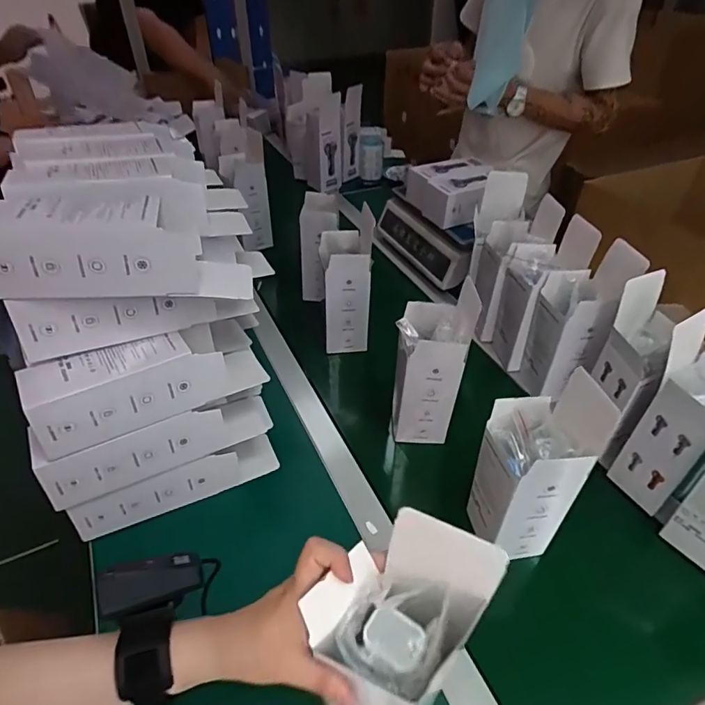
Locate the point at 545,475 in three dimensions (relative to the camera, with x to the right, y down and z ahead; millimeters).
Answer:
(183, 117, 461)

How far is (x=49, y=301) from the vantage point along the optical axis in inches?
18.18

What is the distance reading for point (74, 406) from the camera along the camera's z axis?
470 millimetres

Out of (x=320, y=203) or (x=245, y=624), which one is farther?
(x=320, y=203)

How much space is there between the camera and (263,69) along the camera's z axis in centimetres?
178.1

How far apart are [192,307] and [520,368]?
1.709 feet

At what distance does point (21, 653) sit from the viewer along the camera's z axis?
0.323 meters

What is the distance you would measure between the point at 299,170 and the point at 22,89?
962 mm

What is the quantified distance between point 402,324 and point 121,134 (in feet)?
1.426

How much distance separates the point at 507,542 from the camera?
54.3 cm

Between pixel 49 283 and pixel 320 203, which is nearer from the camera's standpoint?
pixel 49 283

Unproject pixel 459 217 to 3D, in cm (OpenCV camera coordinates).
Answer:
(20.0, -25.2, 90.7)

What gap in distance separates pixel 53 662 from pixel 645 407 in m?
0.621

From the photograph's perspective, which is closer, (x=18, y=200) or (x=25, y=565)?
(x=18, y=200)

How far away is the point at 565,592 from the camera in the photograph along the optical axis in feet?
2.262

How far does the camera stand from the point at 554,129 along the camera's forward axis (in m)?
1.044

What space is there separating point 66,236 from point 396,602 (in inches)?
16.16

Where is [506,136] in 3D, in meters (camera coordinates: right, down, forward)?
(0.333, -0.467, 1.046)

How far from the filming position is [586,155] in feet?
4.888

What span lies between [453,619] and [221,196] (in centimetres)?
58.5

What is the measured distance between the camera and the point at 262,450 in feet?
2.111

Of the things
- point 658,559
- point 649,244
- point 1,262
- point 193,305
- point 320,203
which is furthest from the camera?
point 649,244

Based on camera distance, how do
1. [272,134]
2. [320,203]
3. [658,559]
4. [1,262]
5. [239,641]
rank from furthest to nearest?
[272,134], [320,203], [658,559], [1,262], [239,641]
